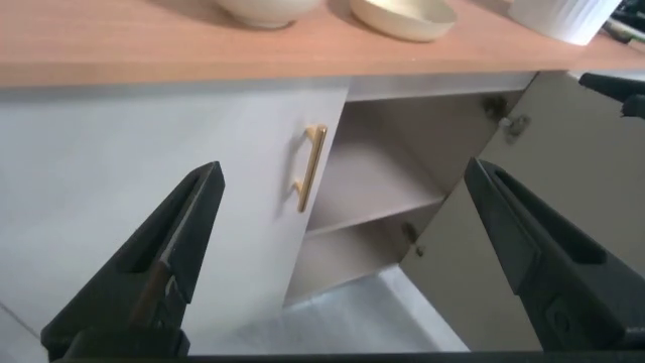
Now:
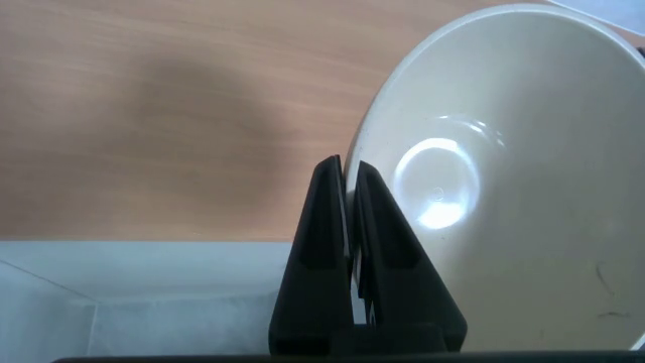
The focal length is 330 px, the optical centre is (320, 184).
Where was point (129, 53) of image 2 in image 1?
out of view
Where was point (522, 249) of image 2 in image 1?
out of view
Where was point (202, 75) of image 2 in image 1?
out of view
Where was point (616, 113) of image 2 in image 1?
out of view
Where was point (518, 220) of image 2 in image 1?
out of view
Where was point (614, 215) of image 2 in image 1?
out of view
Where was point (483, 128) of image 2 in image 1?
out of view
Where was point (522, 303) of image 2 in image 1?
out of view
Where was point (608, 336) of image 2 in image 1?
out of view
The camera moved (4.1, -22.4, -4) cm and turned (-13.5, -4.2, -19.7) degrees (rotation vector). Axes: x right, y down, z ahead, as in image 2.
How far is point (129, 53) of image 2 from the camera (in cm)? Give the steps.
Same point in image 1: out of view, so can't triangulate
Estimated depth ≈ 29.1 cm
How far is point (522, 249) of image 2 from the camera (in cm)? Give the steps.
Same point in image 1: out of view, so can't triangulate
Estimated depth ≈ 16.1 cm
